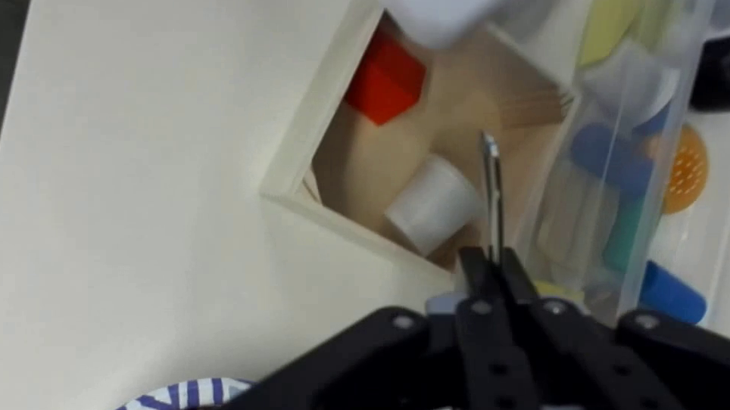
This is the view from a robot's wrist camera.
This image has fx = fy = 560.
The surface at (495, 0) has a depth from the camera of 0.277m.
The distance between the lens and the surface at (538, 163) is 0.318m.
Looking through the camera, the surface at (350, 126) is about 0.329m away.
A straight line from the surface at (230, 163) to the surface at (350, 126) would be 0.072m long.
